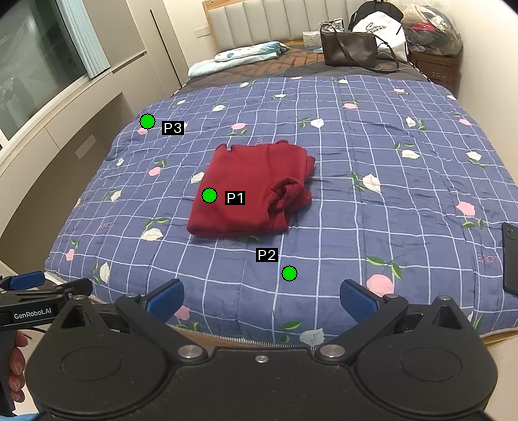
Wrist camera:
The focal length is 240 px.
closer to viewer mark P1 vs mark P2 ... mark P2
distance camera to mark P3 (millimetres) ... 919
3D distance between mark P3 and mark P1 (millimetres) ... 710
